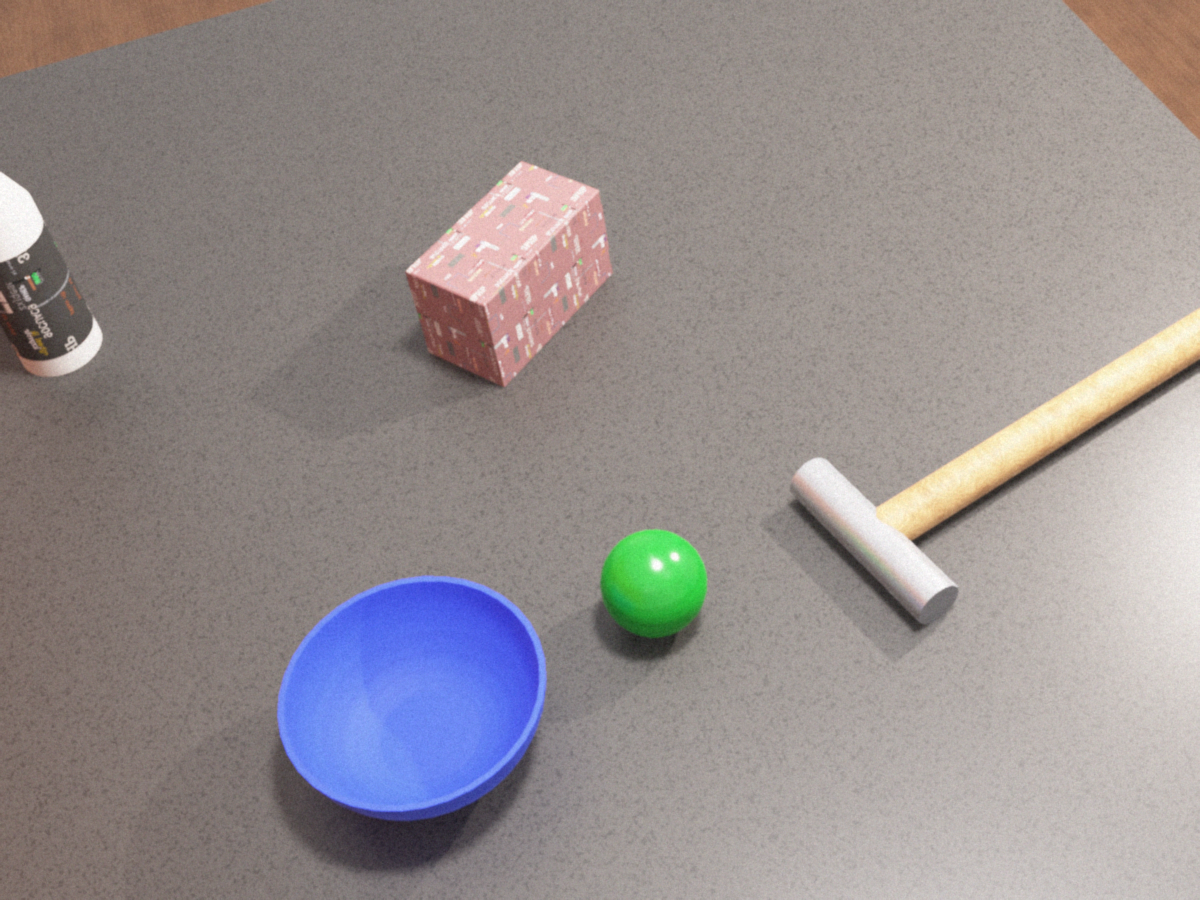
1. How far back from the lens is the box near (511, 272) in inches? A rough figure will do.
36
2. The bowl near (413, 698): less than 10 in from camera?
no
3. Is the surface at (40, 197) further away from the camera than the ball near (653, 583)?
yes
4. I'm trying to figure out if the surface at (1014, 244) or the surface at (508, 766) is closer to the camera. Which?
surface at (508, 766)
5. From the camera, how far is the surface at (932, 137) in inches? A rough figure will do.
42
6. What's the straight distance from the ball near (653, 583) over to the hammer near (979, 472) in inches? A rough figure will do.
8
